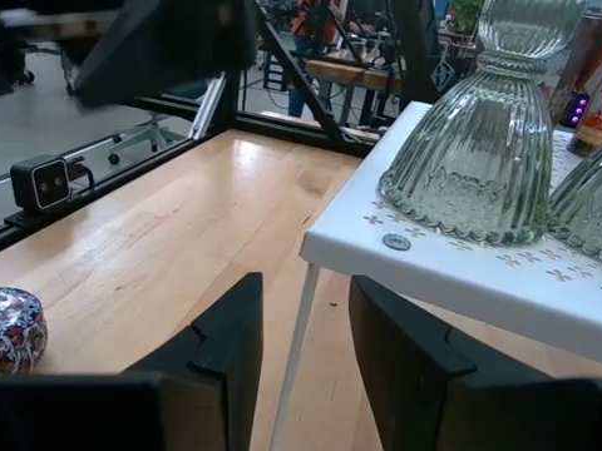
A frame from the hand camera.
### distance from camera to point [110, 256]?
Looks like 36.4 centimeters.

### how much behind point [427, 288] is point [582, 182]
3.0 centimeters.

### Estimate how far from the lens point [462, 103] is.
That's 16.8 centimeters.

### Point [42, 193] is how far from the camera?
It's about 38.5 centimeters away.

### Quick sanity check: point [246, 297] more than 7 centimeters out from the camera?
yes

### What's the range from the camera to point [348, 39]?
Its depth is about 207.2 centimeters.

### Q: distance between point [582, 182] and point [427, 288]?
~8.5 centimeters

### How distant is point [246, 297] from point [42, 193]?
Looks like 38.8 centimeters.

